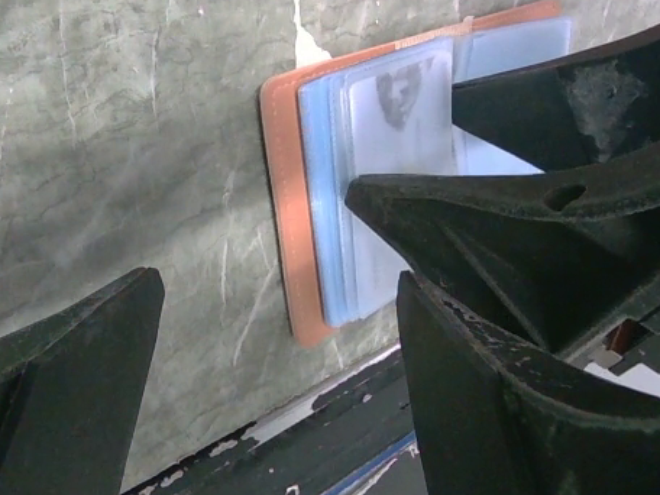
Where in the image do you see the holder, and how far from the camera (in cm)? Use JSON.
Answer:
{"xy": [304, 226], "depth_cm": 20.3}

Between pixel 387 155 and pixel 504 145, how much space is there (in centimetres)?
4.8

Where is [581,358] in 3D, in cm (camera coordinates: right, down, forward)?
(6.5, 2.9, 15.2)

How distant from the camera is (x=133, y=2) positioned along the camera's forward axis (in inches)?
5.58

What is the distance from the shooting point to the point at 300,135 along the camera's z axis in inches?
7.37

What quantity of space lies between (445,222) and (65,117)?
10.7cm

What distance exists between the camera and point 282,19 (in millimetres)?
172

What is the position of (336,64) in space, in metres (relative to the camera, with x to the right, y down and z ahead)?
(0.002, -0.062, 0.188)

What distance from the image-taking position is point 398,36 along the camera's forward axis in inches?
8.03

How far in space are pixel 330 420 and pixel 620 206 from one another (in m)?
0.175

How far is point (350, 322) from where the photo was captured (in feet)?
0.789

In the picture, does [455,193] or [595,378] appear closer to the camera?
[595,378]

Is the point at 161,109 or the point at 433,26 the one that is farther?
the point at 433,26

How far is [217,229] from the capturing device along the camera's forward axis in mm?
183

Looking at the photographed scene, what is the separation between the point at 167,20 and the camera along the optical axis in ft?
0.489

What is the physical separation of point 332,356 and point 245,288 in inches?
2.41

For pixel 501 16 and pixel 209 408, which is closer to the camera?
pixel 209 408

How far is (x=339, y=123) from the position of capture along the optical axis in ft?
0.621
